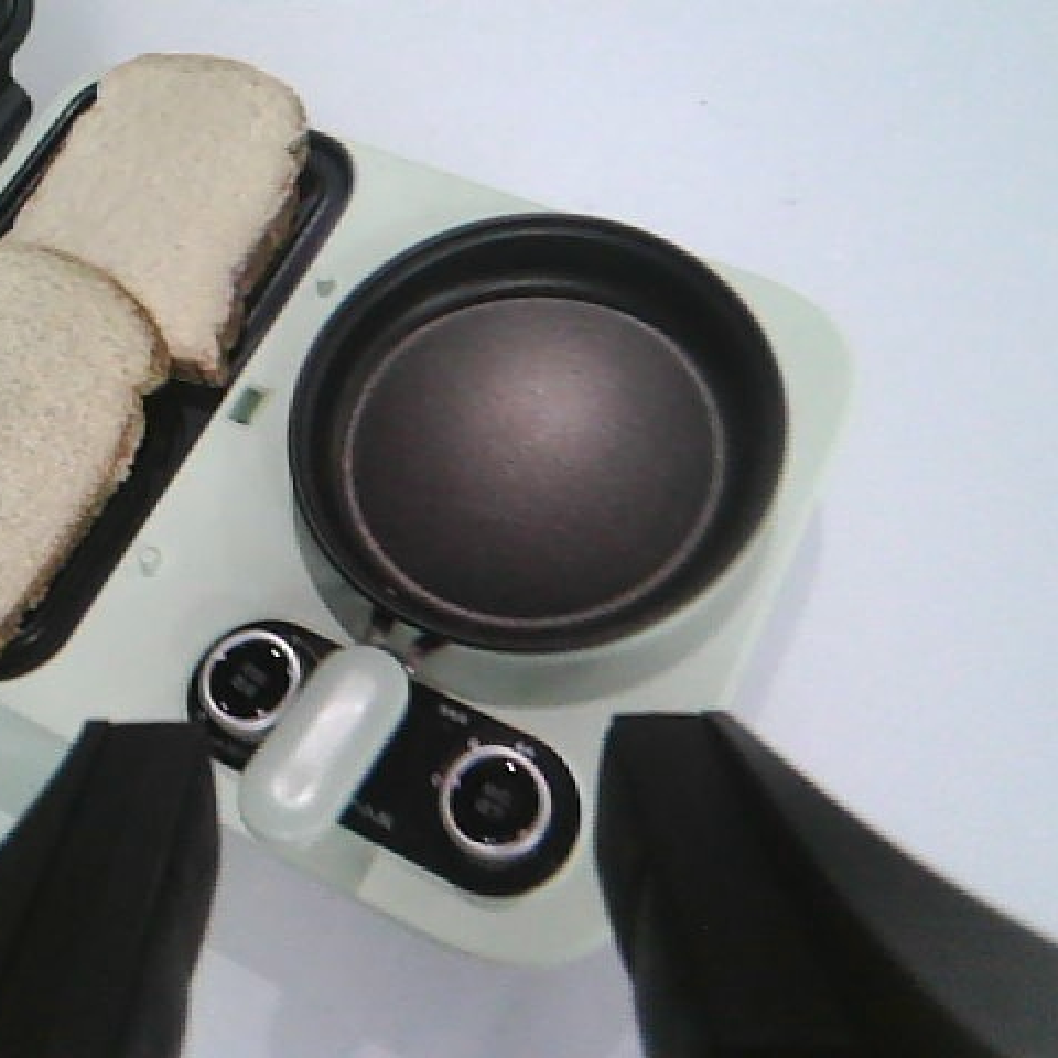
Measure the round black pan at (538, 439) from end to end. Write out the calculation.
True span ≈ 16.1 cm
Edge pixels: (292, 432), (785, 432)
Apparent span = 785 - 292 = 493 px
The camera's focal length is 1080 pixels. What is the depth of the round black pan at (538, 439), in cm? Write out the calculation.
Distance from the camera = focal length * true span / apparent span = 1080 * 16.1 / 493 = 35.3 cm
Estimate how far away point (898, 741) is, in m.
0.381
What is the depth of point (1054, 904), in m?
0.356
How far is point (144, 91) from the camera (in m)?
0.438
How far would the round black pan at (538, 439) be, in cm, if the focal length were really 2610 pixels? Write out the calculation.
Distance from the camera = focal length * true span / apparent span = 2610 * 16.1 / 493 = 85.2 cm
